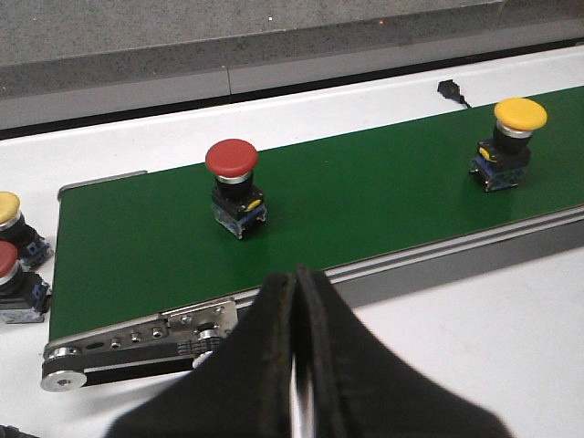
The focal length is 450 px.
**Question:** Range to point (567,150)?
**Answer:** 44.5 centimeters

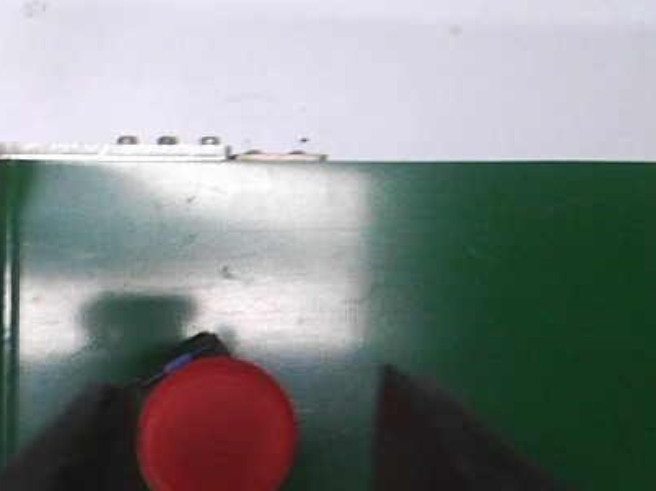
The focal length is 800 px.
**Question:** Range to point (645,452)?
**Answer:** 29.2 centimeters

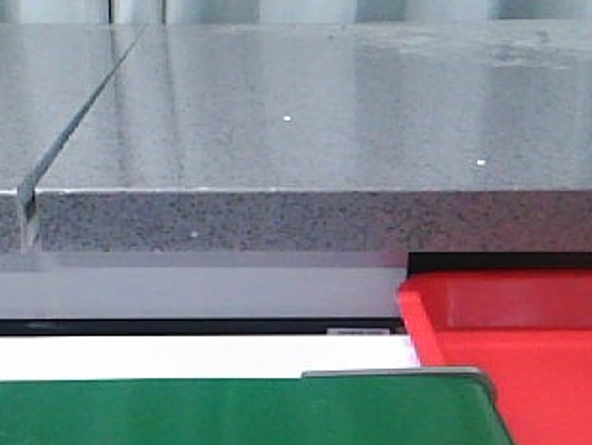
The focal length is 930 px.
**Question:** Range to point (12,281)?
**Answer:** 54.2 centimeters

